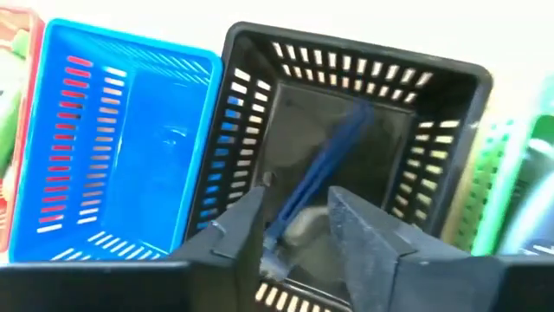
Q1. Would the green basket at column 495, row 191 appear on the right or left if this photo were shown unmirrored?
[1] left
[2] right
A1. [2]

Q2. To centre the green basket at column 495, row 191 by extending the frame, which side should I extend, left or right?
[1] right
[2] left
A2. [1]

Q3. Suppose the red basket at column 35, row 29 gets bumped rightward in the photo. Does that move it toward the centre?
[1] no
[2] yes
A3. [2]

